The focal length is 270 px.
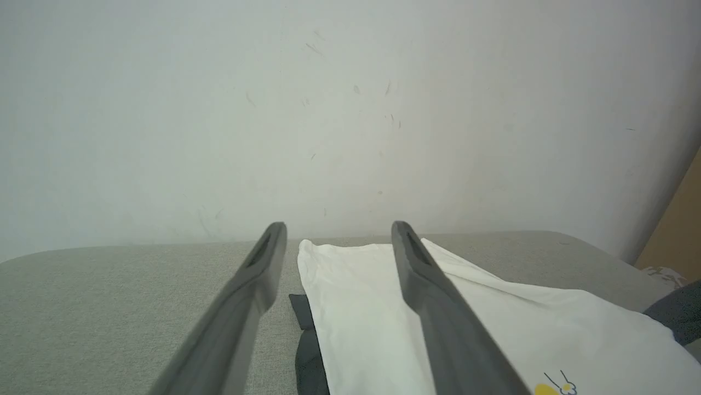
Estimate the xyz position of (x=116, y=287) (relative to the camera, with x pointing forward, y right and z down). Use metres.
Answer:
(0.324, -0.288, 0.122)

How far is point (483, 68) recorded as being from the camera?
552mm

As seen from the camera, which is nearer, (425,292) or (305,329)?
(425,292)

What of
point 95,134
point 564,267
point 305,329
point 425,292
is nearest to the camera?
point 425,292

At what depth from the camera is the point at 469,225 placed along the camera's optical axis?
27.62 inches

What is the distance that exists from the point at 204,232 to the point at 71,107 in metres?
0.325

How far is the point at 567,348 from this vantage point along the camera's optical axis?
0.869 ft

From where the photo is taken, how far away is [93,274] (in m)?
0.352

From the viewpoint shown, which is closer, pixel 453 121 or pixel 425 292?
pixel 425 292

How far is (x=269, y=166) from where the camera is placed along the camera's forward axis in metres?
0.554

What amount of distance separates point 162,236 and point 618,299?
80.1cm

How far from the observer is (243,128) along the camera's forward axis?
0.517 m

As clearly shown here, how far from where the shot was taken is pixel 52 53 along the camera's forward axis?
0.418m

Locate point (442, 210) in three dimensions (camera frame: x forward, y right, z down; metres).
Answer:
(0.669, 0.233, 0.054)

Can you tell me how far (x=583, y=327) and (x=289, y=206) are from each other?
1.678 feet

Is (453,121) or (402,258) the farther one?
(453,121)

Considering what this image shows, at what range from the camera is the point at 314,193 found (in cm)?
59.4

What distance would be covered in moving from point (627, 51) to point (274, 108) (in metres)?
0.823

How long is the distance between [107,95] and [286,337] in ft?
1.694

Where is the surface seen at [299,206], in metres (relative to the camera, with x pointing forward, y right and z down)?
(0.598, -0.109, 0.037)

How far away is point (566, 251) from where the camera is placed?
1.580ft

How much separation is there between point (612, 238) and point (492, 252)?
2.356 feet

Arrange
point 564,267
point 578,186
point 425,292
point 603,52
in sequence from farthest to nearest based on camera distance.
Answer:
point 578,186
point 603,52
point 564,267
point 425,292
